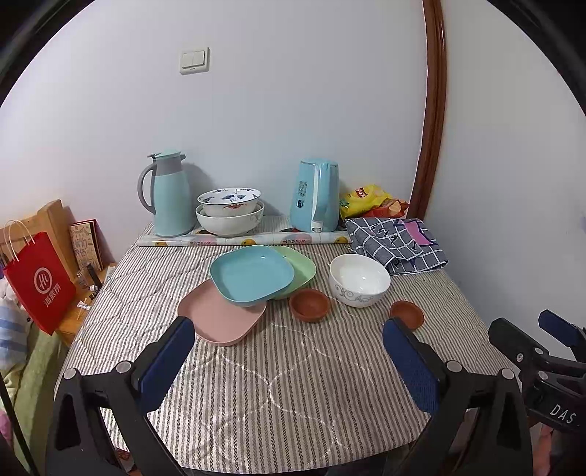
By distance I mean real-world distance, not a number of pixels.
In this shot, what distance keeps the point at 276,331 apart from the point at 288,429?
0.549 ft

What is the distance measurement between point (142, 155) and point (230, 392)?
71.6cm

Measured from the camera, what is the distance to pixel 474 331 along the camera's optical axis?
1.142ft

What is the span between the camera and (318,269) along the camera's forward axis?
50.7cm

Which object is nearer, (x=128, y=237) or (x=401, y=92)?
(x=401, y=92)

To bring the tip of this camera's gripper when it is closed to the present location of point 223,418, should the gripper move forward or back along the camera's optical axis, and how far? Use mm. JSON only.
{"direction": "forward", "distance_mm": 98}

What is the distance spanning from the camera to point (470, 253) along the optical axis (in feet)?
1.753

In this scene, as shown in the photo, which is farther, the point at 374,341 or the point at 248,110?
the point at 248,110

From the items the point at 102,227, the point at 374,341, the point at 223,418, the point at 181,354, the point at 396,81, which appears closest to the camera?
the point at 181,354

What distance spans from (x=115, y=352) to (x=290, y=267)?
0.363 meters

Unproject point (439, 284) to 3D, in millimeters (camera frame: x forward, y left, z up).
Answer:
(483, -385, -77)

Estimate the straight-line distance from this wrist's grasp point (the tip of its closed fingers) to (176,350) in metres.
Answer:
0.069

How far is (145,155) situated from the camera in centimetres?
56.8

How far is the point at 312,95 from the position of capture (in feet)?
1.811

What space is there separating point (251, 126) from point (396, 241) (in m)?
0.531

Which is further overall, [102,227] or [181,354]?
[102,227]

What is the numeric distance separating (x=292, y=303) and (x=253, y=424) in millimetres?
214

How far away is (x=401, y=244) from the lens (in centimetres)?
55.4

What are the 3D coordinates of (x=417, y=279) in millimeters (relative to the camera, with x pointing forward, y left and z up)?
(497, -320, -63)

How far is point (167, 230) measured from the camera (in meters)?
0.575

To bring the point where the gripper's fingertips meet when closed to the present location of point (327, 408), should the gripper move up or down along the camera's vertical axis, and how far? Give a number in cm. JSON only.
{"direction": "down", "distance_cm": 17.4}

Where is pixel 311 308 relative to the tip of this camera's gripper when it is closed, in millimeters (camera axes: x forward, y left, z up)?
(268, -40, -64)

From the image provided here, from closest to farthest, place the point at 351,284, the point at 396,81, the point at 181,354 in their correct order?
the point at 181,354
the point at 351,284
the point at 396,81

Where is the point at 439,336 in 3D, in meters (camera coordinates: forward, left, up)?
(0.346, -0.292, -0.159)

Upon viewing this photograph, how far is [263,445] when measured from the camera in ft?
0.665

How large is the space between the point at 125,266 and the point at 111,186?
36.8cm

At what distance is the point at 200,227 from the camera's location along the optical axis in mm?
653
